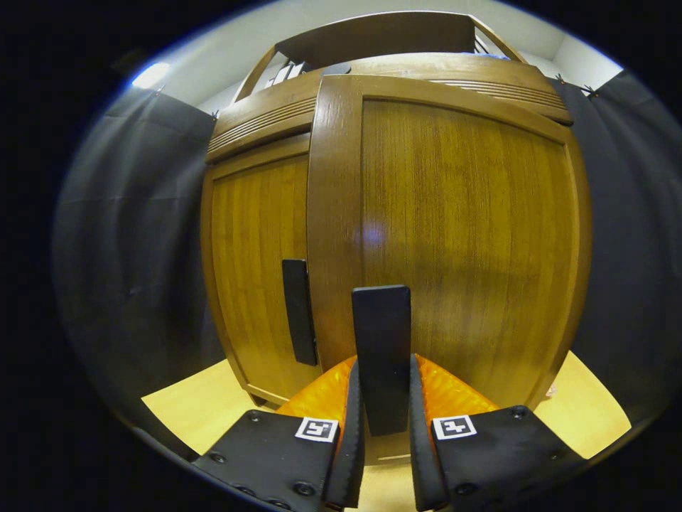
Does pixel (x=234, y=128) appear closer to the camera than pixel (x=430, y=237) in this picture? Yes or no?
no

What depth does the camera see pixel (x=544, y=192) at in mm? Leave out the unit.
153

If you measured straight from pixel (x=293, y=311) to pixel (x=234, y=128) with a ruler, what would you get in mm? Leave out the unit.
359

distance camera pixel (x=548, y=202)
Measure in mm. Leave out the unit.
153

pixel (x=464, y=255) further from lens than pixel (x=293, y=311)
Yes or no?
no

